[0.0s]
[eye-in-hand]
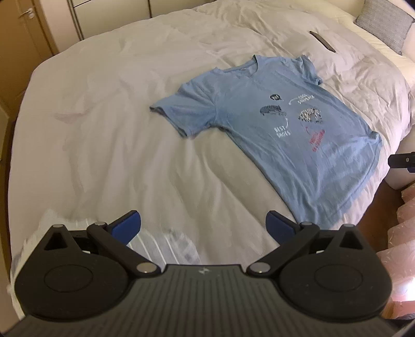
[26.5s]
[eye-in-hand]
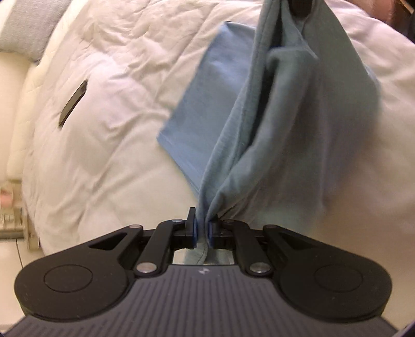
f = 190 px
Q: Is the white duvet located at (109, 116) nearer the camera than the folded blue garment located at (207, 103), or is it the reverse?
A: The folded blue garment is nearer the lens.
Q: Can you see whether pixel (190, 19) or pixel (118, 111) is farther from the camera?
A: Pixel (118, 111).
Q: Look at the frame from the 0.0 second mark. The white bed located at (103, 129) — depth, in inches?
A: Maybe 17.3 inches.
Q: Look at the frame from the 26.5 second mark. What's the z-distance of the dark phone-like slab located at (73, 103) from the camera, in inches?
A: That's 17.0 inches.
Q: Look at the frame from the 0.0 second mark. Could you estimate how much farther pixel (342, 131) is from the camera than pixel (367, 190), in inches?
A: by 2.4 inches
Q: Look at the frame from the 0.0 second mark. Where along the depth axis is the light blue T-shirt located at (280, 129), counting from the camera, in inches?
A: The light blue T-shirt located at (280, 129) sits about 17.3 inches away.
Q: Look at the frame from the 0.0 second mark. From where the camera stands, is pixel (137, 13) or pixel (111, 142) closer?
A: Pretty sure it's pixel (111, 142).
